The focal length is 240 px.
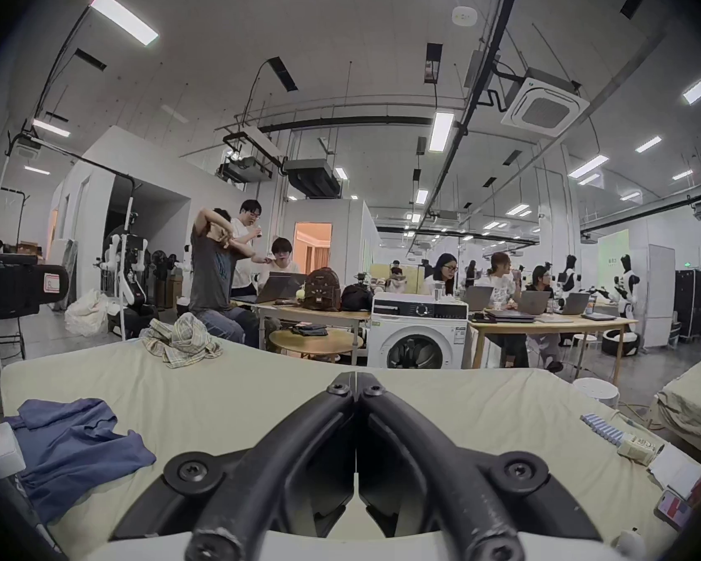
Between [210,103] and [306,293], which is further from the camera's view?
[210,103]

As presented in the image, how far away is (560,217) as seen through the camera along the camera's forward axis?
441.3 centimetres

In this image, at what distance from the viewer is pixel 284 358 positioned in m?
1.042

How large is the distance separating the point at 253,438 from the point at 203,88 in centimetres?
683.0

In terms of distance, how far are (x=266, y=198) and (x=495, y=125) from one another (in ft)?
21.349

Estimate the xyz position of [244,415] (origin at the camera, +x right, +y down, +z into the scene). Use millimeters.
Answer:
(-288, 367, 532)

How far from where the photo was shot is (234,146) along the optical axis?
4.589 metres

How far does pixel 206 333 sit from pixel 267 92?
19.878ft

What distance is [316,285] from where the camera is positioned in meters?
1.507

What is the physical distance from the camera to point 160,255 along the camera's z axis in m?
3.709

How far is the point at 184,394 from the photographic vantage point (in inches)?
21.47

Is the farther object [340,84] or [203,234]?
[340,84]

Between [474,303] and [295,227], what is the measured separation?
5.675 m

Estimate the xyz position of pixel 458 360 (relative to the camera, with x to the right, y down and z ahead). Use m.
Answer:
(0.657, 0.498, 1.300)

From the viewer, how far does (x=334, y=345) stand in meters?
1.768

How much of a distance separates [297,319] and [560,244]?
21.495 ft

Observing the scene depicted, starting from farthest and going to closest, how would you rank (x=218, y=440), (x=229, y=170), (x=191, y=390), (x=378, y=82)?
(x=229, y=170)
(x=378, y=82)
(x=191, y=390)
(x=218, y=440)

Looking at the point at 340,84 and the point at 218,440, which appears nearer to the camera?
the point at 218,440

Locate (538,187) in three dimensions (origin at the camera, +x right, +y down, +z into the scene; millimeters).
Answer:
(5352, -2592, 4942)

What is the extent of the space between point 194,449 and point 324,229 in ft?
21.141

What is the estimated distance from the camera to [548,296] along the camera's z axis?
1494 millimetres

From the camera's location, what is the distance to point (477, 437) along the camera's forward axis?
1.530 ft

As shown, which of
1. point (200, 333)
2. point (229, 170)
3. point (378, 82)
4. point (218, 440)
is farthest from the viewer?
point (229, 170)
